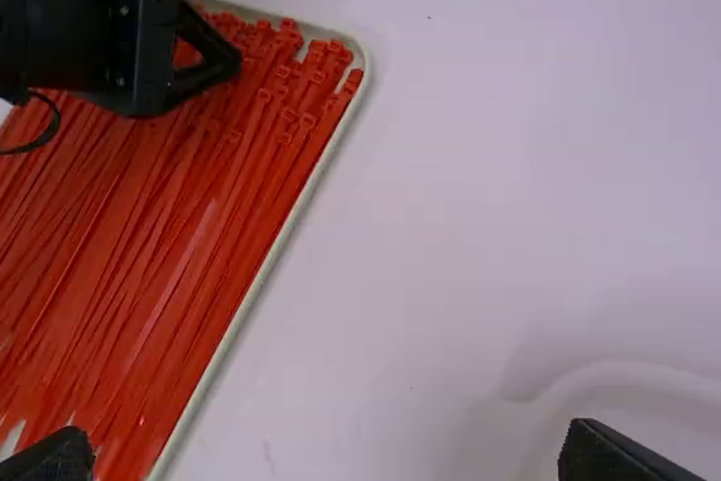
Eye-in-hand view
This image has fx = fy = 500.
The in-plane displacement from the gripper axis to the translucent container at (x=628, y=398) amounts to 13.7 centimetres right and 7.8 centimetres down.
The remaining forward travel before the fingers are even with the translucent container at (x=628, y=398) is 10.6 centimetres.
